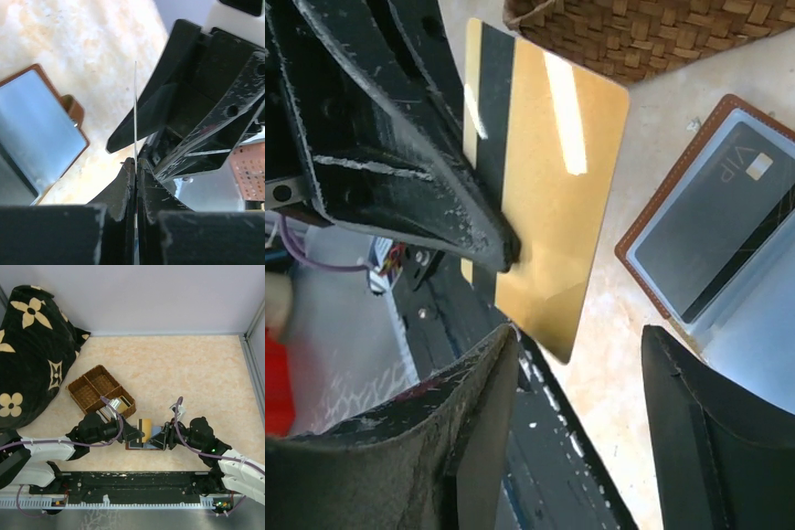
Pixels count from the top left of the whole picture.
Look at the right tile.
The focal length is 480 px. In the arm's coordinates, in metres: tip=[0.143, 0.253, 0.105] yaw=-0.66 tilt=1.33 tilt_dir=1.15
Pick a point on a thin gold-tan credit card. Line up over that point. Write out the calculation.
Thin gold-tan credit card: at (556, 188)
Where the gripper would land: (581, 333)
Error right in the image ~ 0.024 m, after correcting for the viewing angle (in raw pixels, the point is left of the landing spot)
Error up in the image ~ 0.028 m
Image right, in the arm's axes = (cos(yaw), sin(yaw)) = (cos(-0.66), sin(-0.66)) = (0.790, -0.613)
Image up, in the arm's axes = (-sin(yaw), cos(yaw)) = (0.613, 0.790)
Move = error right * image right + error up * image up = 0.024 * (0.790, -0.613) + 0.028 * (0.613, 0.790) = (0.036, 0.007) m
Goal = tip + move = (0.143, 0.253) + (0.036, 0.007) = (0.179, 0.260) m
Distance to move = sqrt(0.036**2 + 0.007**2) = 0.037 m
Lined up before the move (within 0.02 m)? 0.037 >= 0.02, so no
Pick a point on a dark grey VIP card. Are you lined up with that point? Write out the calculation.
Dark grey VIP card: at (728, 227)
Where the gripper would land: (581, 333)
Error right in the image ~ 0.013 m
Error up in the image ~ 0.061 m
Image right, in the arm's axes = (cos(yaw), sin(yaw)) = (cos(-0.66), sin(-0.66)) = (0.790, -0.613)
Image up, in the arm's axes = (-sin(yaw), cos(yaw)) = (0.613, 0.790)
Move = error right * image right + error up * image up = 0.013 * (0.790, -0.613) + 0.061 * (0.613, 0.790) = (0.048, 0.040) m
Goal = tip + move = (0.143, 0.253) + (0.048, 0.040) = (0.191, 0.293) m
Distance to move = sqrt(0.048**2 + 0.040**2) = 0.062 m
Lined up (within 0.02 m)? 0.062 >= 0.02, so no
